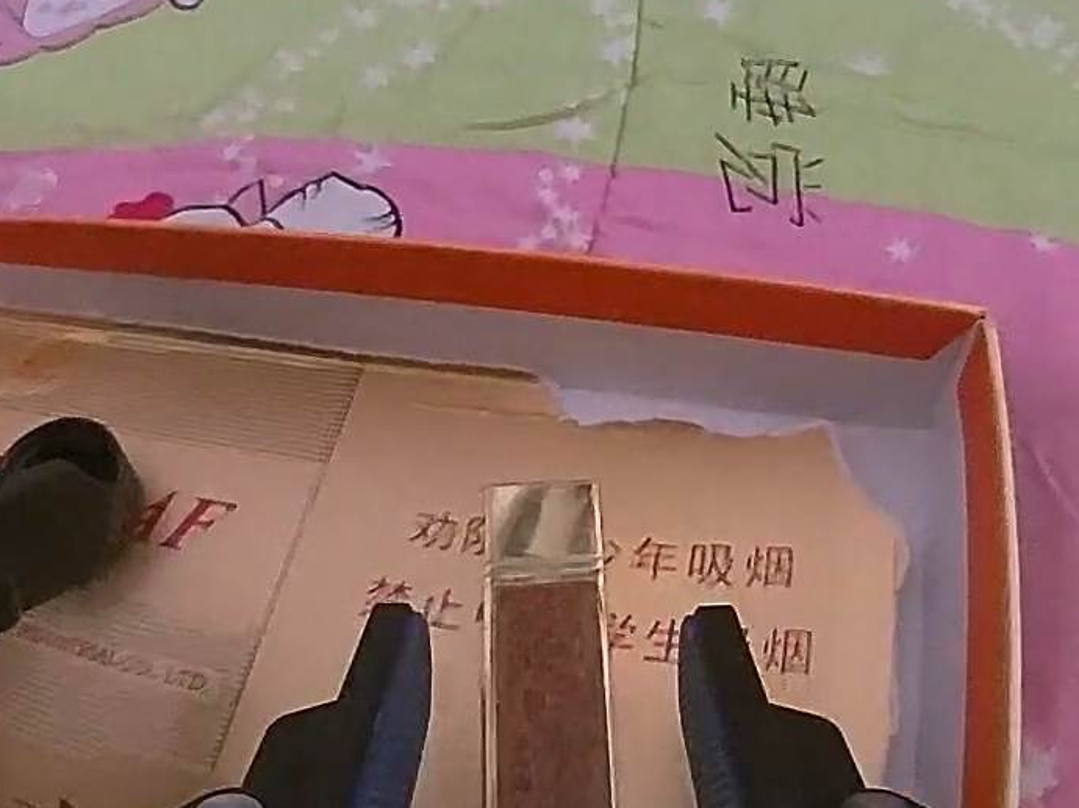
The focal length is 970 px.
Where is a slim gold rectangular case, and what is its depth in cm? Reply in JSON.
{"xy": [552, 690], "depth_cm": 12.6}
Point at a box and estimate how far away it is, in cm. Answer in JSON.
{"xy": [987, 564], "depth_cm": 12.6}
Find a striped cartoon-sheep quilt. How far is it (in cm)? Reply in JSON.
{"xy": [580, 33], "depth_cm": 25.1}
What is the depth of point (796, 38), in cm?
24.6
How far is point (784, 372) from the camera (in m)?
0.162
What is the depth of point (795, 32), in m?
0.248
